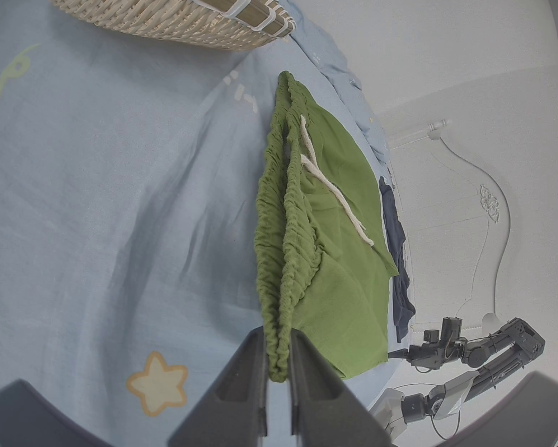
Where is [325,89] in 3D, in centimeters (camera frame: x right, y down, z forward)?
(13.4, -38.7, 46.3)

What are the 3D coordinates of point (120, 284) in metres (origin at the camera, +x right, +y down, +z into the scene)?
(-0.077, 0.029, 0.070)

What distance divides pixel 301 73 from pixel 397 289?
2.194 feet

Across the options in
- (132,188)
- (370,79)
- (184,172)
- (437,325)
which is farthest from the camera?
(370,79)

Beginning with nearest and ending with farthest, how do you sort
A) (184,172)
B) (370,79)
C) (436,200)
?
(184,172)
(436,200)
(370,79)

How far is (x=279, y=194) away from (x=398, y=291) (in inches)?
24.52

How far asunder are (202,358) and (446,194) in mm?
1286

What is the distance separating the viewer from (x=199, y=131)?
12.4cm

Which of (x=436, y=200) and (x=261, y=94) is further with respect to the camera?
(x=436, y=200)

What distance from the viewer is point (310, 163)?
179mm

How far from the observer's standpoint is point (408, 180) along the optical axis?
104.7cm

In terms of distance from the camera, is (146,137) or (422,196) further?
(422,196)

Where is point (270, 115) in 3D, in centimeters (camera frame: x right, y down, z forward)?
(-1.0, -12.6, 20.1)

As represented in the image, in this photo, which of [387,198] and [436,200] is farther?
[436,200]

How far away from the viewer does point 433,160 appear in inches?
37.81

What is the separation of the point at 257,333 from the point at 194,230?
0.07 meters

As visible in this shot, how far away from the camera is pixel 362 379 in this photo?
0.26m

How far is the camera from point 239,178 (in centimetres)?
14.6

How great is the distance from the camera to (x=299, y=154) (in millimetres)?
154

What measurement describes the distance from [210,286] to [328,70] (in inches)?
28.33

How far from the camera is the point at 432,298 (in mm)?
712

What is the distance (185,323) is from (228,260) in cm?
4.9

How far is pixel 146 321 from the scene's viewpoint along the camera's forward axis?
7.4 centimetres
